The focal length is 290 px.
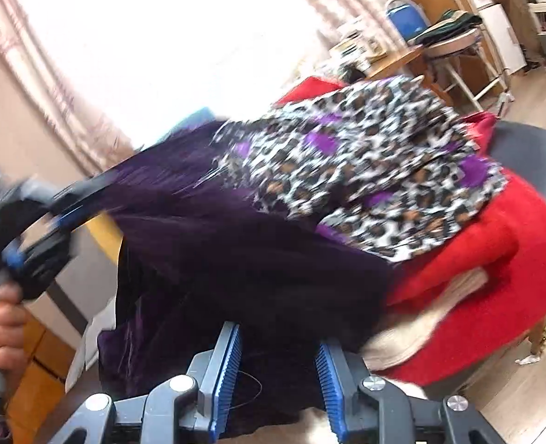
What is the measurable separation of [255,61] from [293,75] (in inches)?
8.38

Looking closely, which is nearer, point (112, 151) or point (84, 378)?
point (84, 378)

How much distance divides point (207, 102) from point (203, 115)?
0.594 ft

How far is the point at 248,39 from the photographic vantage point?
127.8cm

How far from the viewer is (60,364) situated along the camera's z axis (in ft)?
3.986

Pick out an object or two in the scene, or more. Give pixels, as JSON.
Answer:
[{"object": "velvet garment", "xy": [236, 263]}, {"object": "leopard-print fabric", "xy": [367, 169]}, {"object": "red garment", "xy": [505, 244]}]

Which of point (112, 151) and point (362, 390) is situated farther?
point (112, 151)

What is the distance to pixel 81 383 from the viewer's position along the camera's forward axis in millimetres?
666

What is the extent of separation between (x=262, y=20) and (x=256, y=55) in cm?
21.9

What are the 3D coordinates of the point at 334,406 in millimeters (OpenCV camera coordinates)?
(17, 51, 67)

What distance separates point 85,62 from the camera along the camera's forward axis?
1.003 metres

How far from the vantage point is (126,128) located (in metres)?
1.134

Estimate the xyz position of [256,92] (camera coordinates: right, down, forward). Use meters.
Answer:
(-0.084, -0.670, 1.377)

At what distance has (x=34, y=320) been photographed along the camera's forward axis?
127.5 cm

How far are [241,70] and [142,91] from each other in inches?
19.84

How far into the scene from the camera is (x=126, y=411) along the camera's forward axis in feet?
0.192

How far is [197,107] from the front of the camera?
1.291 metres

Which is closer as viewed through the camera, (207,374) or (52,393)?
(207,374)
